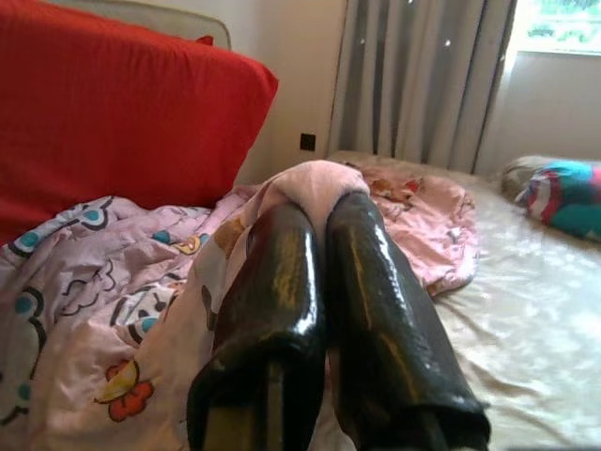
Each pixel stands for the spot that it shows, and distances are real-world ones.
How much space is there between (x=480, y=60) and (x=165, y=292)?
139.0cm

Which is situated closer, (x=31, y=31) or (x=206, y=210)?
(x=31, y=31)

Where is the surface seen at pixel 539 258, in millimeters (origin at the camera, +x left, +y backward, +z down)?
(-601, -933, 97)

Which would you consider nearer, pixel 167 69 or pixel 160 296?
pixel 160 296

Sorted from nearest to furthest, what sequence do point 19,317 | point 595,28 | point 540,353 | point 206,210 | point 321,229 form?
point 321,229 → point 19,317 → point 540,353 → point 206,210 → point 595,28

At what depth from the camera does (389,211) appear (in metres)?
1.05

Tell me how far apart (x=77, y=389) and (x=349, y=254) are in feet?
1.70

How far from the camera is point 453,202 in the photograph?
1108mm

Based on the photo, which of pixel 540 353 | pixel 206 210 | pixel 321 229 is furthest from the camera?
pixel 206 210

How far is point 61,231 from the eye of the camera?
0.61 metres

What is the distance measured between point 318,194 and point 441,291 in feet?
2.49

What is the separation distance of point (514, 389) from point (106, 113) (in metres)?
0.76

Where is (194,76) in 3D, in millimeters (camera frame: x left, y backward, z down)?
(202, -724, -277)

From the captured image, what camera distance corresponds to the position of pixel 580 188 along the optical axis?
1034 millimetres

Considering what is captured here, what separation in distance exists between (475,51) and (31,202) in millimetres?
1465

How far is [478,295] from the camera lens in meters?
0.77

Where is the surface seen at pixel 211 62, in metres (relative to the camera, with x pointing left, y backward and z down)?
(0.176, -0.751, -0.316)

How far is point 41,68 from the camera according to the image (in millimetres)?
486

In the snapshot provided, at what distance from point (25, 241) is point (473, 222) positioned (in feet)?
3.37

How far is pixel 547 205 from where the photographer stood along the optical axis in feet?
3.60

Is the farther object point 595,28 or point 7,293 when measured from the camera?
point 595,28

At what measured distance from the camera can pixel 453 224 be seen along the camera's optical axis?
1028 mm

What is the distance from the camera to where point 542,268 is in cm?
89.4
